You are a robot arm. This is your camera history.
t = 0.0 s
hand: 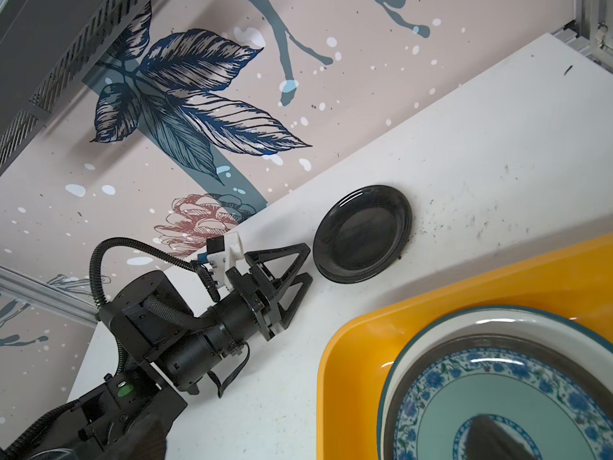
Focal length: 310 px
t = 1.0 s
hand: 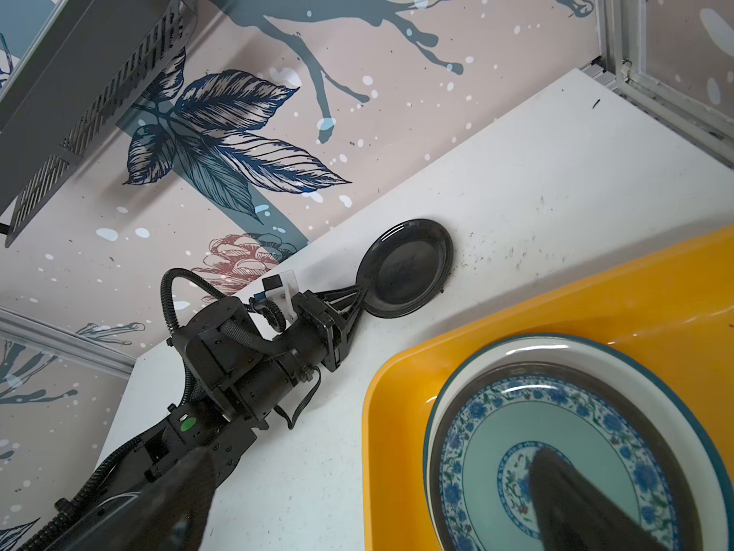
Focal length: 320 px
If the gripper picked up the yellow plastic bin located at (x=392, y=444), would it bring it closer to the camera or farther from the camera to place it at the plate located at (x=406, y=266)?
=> farther
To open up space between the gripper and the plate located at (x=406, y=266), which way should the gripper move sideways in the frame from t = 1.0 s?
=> left
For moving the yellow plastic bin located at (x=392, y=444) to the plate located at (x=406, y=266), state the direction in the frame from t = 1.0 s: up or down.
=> up
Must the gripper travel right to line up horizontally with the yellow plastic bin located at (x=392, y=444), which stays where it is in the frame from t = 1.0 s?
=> yes
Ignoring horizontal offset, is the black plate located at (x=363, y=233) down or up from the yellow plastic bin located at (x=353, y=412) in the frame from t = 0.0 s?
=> up
